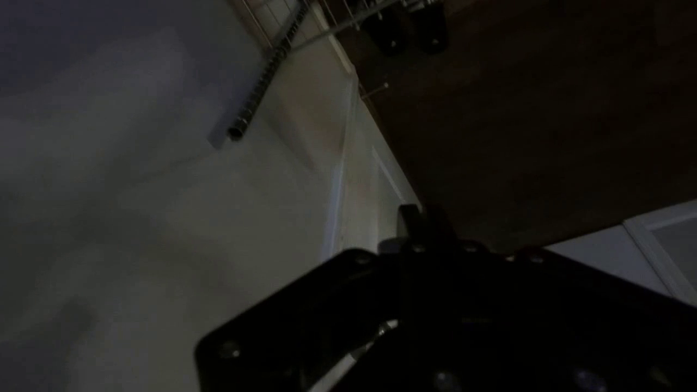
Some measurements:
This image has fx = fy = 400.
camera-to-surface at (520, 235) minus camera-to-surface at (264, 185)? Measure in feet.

4.1

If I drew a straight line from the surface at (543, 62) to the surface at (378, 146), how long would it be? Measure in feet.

2.0

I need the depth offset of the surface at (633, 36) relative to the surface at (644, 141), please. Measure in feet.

-0.7

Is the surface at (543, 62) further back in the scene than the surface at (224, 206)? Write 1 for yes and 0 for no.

1

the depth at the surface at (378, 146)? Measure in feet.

4.3

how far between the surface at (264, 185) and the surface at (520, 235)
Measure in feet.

5.0

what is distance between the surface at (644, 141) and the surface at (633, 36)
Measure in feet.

1.4

